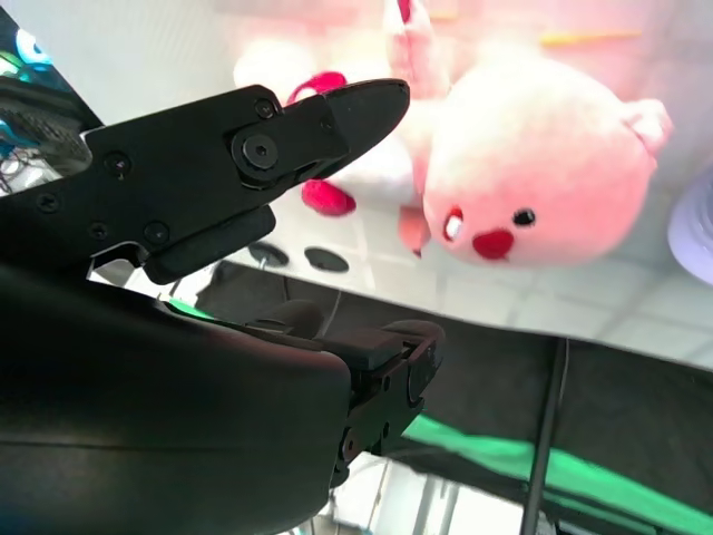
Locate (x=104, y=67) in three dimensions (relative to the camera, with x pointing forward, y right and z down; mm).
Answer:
(324, -191, -152)

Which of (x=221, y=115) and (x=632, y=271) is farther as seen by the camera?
(x=632, y=271)

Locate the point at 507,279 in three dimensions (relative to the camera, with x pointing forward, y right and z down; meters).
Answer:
(0.410, 0.138, 0.008)

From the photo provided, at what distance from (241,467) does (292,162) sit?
54mm

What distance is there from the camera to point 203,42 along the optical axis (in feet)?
0.92

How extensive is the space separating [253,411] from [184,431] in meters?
0.01

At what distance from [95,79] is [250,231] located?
0.35m

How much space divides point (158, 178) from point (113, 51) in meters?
0.31

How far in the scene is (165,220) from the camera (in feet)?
0.23

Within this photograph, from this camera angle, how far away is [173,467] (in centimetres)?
6.1

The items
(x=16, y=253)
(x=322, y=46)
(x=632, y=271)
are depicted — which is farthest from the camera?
(x=632, y=271)

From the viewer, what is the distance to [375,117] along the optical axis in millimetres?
100

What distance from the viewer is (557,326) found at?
1.513ft

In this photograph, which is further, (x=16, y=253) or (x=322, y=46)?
(x=322, y=46)

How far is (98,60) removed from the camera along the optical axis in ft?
1.05

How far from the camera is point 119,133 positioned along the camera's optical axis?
0.217 ft

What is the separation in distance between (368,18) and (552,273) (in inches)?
10.17

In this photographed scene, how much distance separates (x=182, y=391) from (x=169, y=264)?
0.02m

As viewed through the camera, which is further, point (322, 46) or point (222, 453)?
point (322, 46)

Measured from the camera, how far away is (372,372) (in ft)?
0.37

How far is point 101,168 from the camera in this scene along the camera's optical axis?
6.4 cm

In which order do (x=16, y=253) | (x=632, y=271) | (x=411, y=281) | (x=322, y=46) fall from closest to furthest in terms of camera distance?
(x=16, y=253) < (x=322, y=46) < (x=632, y=271) < (x=411, y=281)

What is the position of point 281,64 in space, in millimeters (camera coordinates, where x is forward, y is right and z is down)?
(274, -49, -129)
